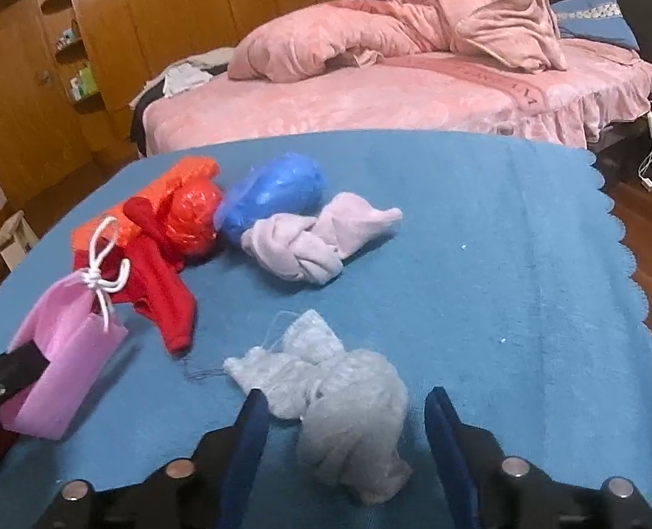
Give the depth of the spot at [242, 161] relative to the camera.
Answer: Roughly 36.8 centimetres.
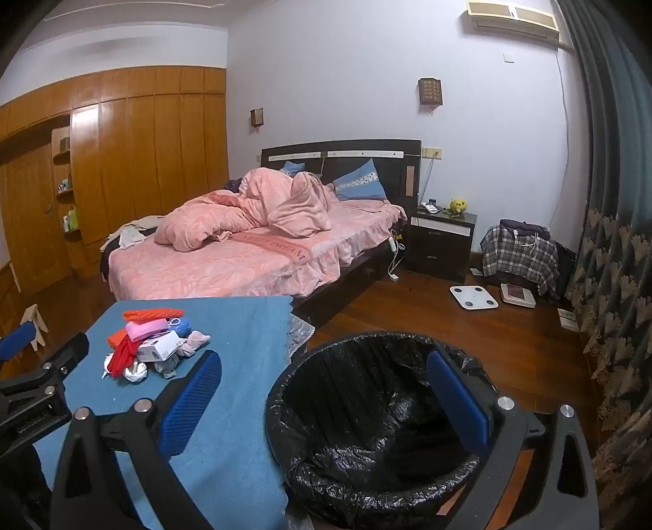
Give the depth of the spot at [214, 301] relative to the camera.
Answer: Roughly 61.6 centimetres.
